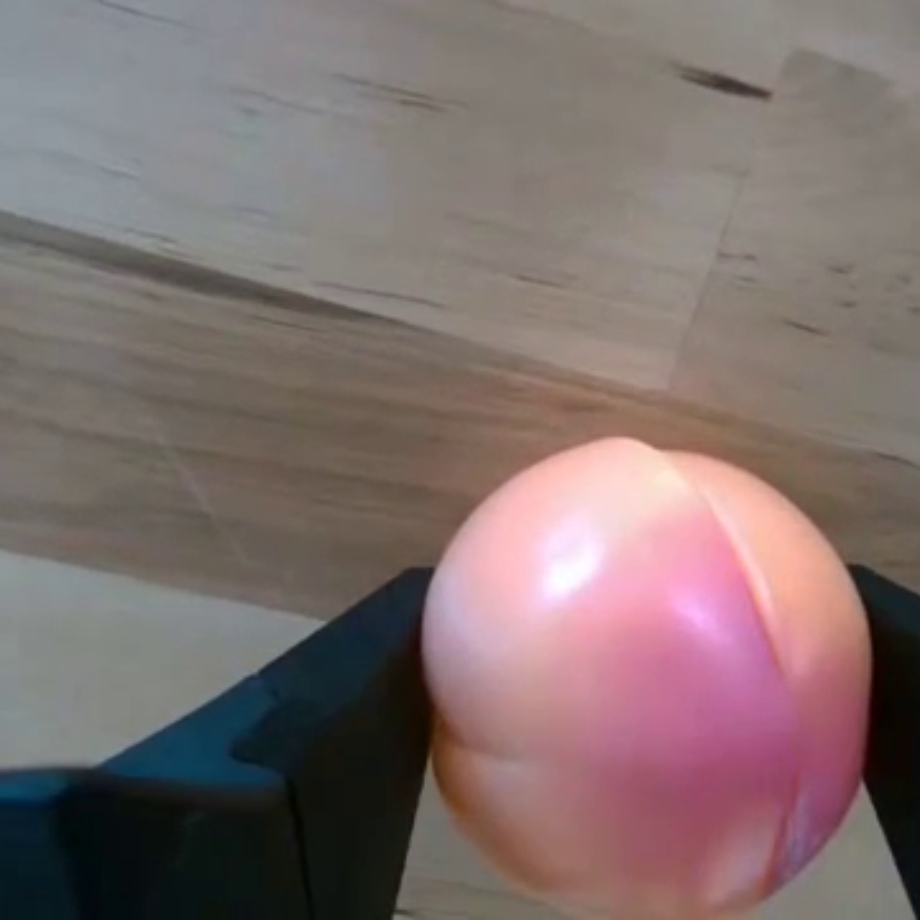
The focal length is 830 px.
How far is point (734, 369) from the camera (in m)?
0.110
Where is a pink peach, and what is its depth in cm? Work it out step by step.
Location: (645, 678)
Edges: (425, 678), (870, 678)
Size in the image = 870 - 425 = 445 px
Actual size ≈ 4.6 cm
Depth = focal length × actual size / size in the image = 830 × 4.6 / 445 = 8.6 cm
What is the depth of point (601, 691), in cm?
7.9
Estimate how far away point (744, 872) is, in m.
0.081
